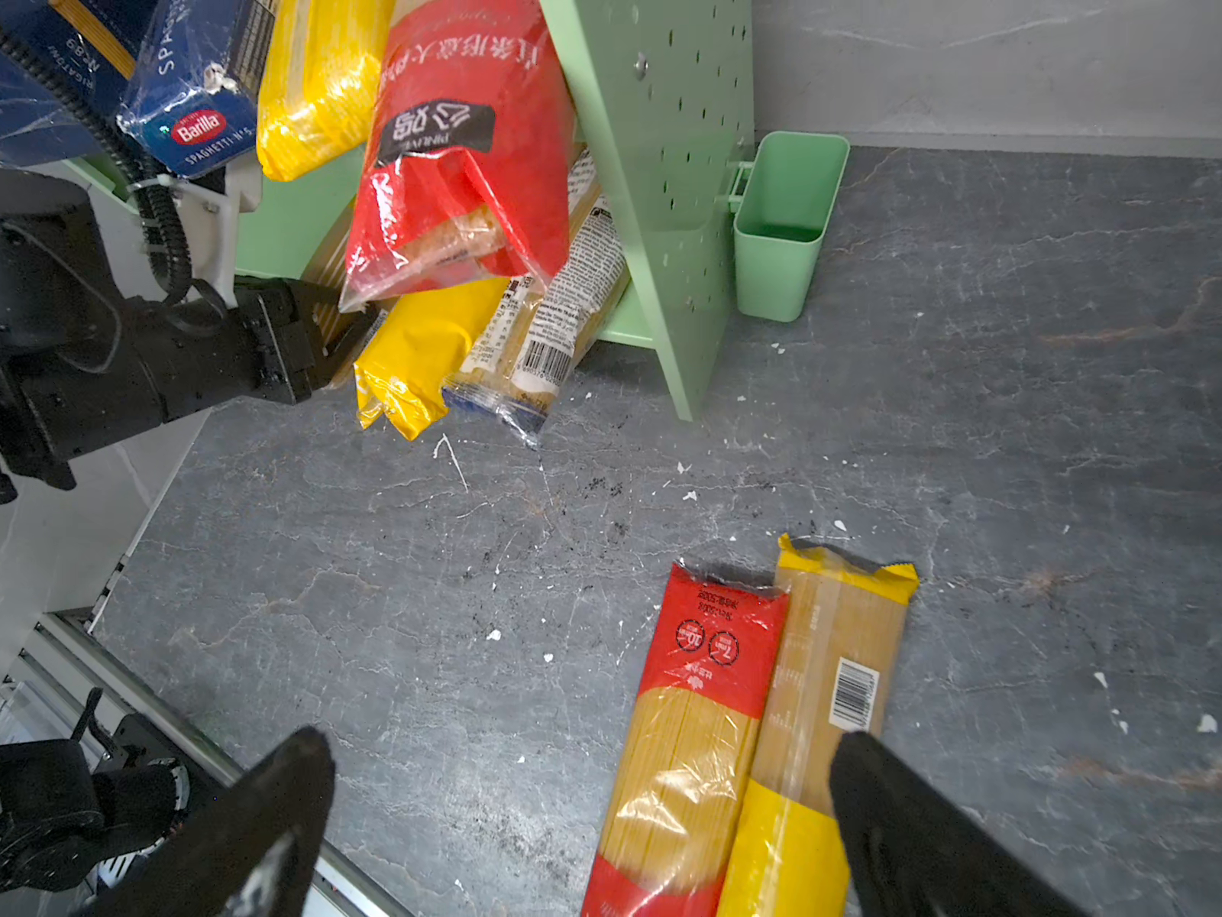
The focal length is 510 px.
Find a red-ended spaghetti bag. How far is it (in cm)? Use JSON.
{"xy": [460, 202], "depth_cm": 16.3}
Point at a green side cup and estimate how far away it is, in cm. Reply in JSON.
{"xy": [786, 208], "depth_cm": 42.6}
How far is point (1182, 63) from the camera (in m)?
0.38
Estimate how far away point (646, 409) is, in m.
0.46
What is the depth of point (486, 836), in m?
0.39
